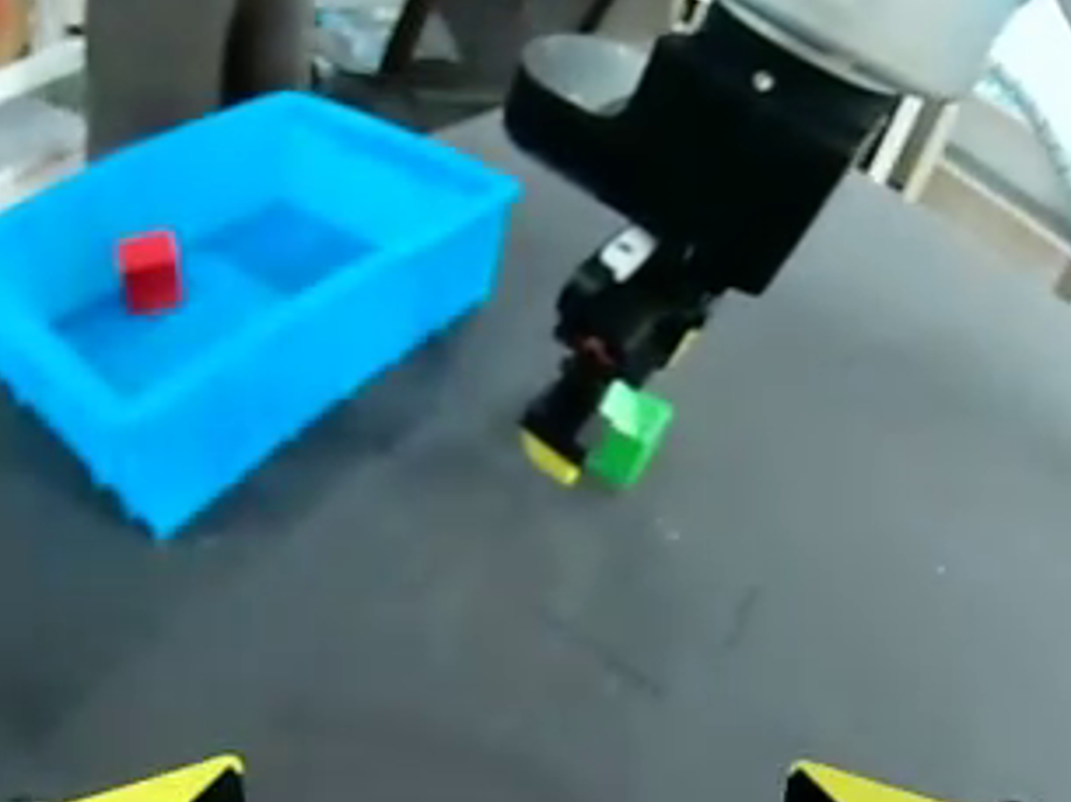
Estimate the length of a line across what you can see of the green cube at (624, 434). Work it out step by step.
Physical size ≈ 4.1 cm
Edges: (603, 477), (646, 393)
Apparent size = √((646 - 603)² + (477 - 393)²) = 94 px
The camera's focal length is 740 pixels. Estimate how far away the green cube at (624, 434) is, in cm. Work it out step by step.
Depth = focal length × physical size / apparent size = 740 × 4.1 / 94 = 32.3 cm
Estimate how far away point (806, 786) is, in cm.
10.2
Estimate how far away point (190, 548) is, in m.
0.258
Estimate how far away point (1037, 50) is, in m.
1.794
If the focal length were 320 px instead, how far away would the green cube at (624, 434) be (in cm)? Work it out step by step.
Depth = focal length × physical size / apparent size = 320 × 4.1 / 94 = 14.0 cm
